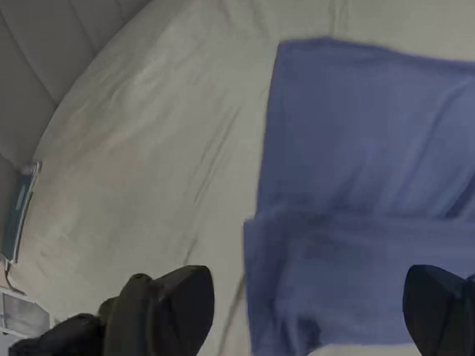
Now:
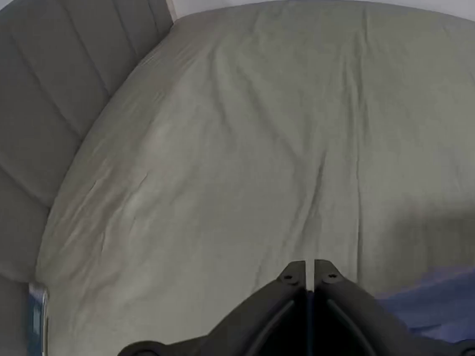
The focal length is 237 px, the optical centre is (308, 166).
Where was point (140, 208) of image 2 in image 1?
[146, 78]
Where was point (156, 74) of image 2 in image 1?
[168, 4]
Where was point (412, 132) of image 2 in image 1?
[388, 32]
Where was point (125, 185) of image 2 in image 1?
[135, 68]
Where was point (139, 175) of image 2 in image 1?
[149, 59]
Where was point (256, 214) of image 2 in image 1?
[249, 69]
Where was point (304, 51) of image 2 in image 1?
out of view
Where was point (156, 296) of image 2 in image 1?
[147, 134]
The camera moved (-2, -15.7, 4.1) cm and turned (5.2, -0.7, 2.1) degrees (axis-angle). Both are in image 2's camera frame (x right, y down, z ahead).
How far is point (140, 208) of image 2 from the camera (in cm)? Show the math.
In image 1: (146, 78)
Lens distortion: too large to triangulate
Depth ≈ 26.9 cm
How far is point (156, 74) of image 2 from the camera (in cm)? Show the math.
In image 1: (168, 4)
Lens distortion: too large to triangulate
Depth ≈ 46.2 cm
